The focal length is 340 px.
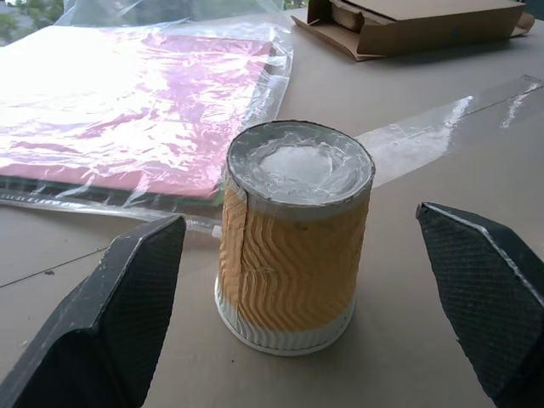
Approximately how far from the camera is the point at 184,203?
19.0 cm

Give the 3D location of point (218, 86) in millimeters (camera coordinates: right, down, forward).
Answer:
(-50, -109, 309)

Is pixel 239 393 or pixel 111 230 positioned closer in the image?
pixel 239 393

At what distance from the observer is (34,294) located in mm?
155

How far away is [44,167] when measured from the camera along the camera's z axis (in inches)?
8.03

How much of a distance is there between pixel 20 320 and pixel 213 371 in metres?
0.089

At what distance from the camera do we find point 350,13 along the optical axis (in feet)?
1.447

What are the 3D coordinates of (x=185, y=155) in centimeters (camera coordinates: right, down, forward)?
(-5.7, -3.2, 21.9)

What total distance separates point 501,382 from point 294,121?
10.4 centimetres

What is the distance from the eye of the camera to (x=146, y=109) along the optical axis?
0.270 m

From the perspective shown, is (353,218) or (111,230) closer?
(353,218)

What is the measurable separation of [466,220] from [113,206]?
0.176 metres

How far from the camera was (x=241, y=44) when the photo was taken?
1.295 ft

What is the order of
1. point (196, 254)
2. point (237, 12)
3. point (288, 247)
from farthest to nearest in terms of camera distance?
point (237, 12) → point (196, 254) → point (288, 247)

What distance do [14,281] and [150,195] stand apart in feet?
0.249

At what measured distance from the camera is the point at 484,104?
331 mm

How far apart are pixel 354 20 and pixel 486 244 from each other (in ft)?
1.507

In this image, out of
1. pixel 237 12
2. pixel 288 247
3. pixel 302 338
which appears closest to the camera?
pixel 288 247

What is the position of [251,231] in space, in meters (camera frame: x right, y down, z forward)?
(-0.007, 0.009, 0.111)

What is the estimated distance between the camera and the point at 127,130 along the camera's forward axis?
0.795ft

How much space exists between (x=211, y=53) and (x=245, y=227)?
32.1 centimetres

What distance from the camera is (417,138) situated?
278 millimetres

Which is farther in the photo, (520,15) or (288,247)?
(520,15)
